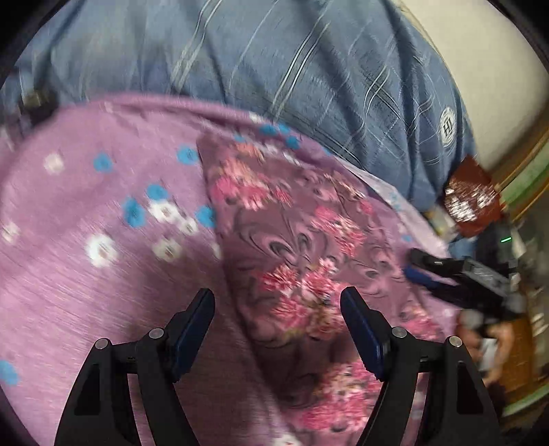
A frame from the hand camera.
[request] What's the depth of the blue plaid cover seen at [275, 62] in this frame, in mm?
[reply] Roughly 157 millimeters
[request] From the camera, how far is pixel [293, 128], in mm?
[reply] Roughly 206 millimeters
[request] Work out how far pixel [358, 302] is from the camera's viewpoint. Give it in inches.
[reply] Roughly 3.6 inches
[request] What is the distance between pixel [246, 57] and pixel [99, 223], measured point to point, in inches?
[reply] Roughly 7.4 inches
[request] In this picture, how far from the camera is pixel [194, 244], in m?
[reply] Roughly 0.136 meters
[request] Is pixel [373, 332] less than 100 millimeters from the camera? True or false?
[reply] True
